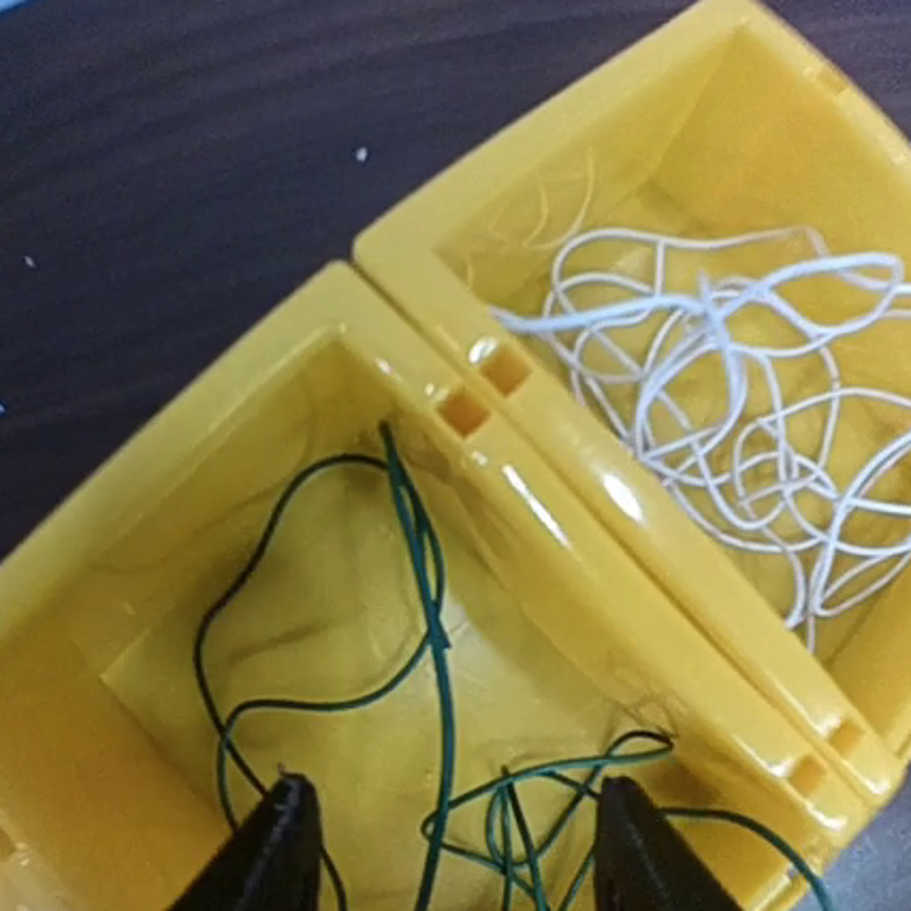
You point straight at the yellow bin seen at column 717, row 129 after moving 2.7 inches right and 3.6 inches up.
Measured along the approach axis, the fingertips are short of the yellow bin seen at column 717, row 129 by 4.9 inches.
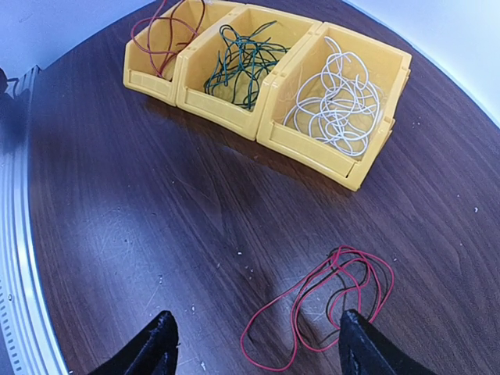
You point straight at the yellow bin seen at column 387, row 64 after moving 6.3 inches right and 4.5 inches up.
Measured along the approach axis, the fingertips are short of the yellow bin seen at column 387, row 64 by 9.7 inches.
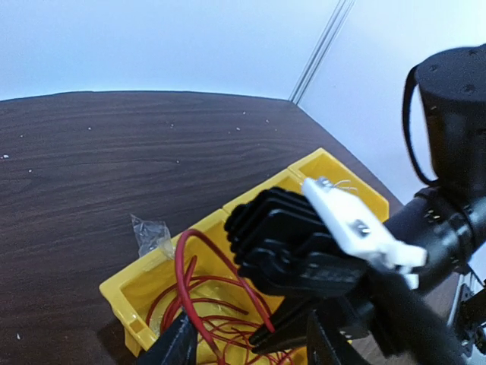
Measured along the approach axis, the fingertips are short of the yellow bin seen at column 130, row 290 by 1.7 inches.
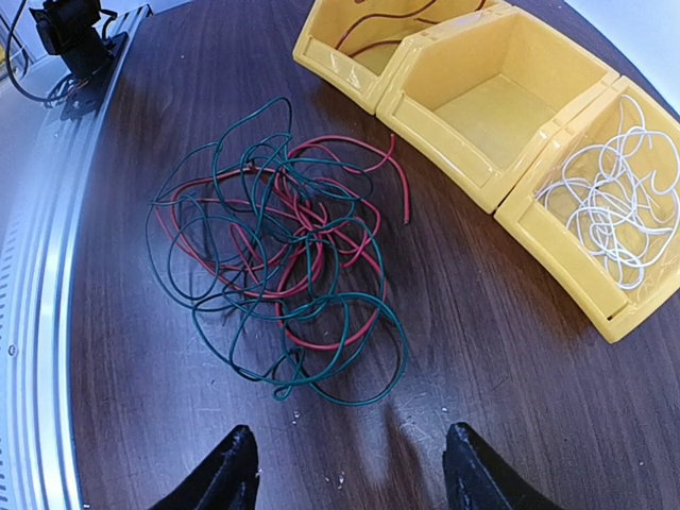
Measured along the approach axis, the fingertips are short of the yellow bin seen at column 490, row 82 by 11.6 inches.
